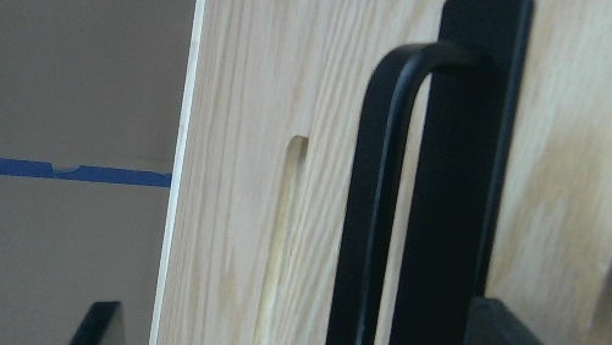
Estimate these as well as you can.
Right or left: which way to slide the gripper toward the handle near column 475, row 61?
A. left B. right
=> B
